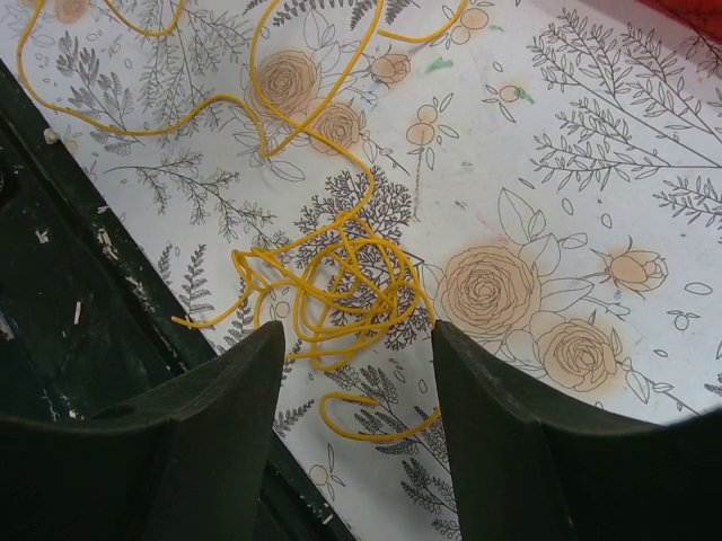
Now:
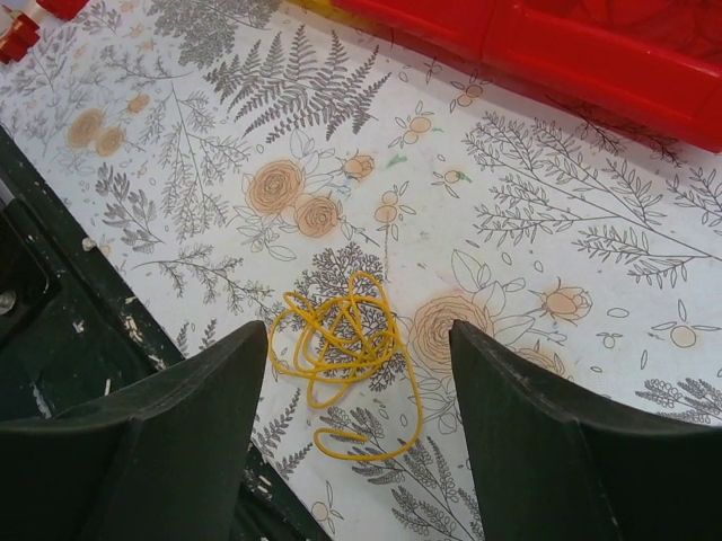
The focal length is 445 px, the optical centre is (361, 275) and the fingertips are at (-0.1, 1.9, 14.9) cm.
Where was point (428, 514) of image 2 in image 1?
[442, 492]
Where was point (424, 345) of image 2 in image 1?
[455, 302]
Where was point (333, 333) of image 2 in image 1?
[345, 276]
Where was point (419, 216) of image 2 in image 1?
[462, 142]
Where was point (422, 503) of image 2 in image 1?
[436, 479]
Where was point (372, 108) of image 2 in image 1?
out of view
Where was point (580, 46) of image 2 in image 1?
out of view
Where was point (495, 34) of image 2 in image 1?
out of view
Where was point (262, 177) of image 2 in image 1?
[266, 70]
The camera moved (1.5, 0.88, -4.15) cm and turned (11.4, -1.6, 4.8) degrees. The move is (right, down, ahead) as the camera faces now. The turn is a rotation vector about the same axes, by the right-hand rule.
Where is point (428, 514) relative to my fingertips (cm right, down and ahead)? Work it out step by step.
In image 1: (442, 492)
Lens distortion: small
With the camera's turn undone = (442, 492) rotated by (-11.4, 1.6, -4.8) degrees = (491, 607)
Shift in y = 607 - 514 = 93 px
Pixels from centre = 607 - 275 = 332 px
Depth = (focal length * move down - pixels from centre * move ahead) / shift = (445 * 0.88 - 332 * (-4.15)) / 93 = (391.6 - (-1377.8)) / 93 = 1769.4 / 93 = 19.0 cm
Right of the camera = (x - centre x) * depth / focal length = (428 - 361) * 19.0 / 445 = 2.9 cm
Down from the camera = (y - centre y) * depth / focal length = (514 - 275) * 19.0 / 445 = 10.2 cm
Offset = (right, down, depth) - fingertips = (2.9, 10.2, 19.0) - (-0.1, 1.9, 14.9) = (3.0, 8.3, 4.1) cm
Between the fingers? no
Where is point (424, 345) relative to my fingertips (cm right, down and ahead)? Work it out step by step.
In image 1: (455, 302)
Lens distortion: small
With the camera's turn undone = (455, 302) rotated by (-11.4, 1.6, -4.8) degrees = (477, 385)
Shift in x = 477 - 424 = 53 px
Pixels from centre = 477 - 361 = 116 px
Depth = (focal length * move right - pixels from centre * move ahead) / shift = (445 * 1.5 - 116 * (-4.15)) / 53 = (667.5 - (-481.4)) / 53 = 1148.9 / 53 = 21.7 cm
Right of the camera = (x - centre x) * depth / focal length = (424 - 361) * 21.7 / 445 = 3.1 cm
Down from the camera = (y - centre y) * depth / focal length = (345 - 275) * 21.7 / 445 = 3.4 cm
Offset = (right, down, depth) - fingertips = (3.1, 3.4, 21.7) - (-0.1, 1.9, 14.9) = (3.2, 1.5, 6.8) cm
Between the fingers? no
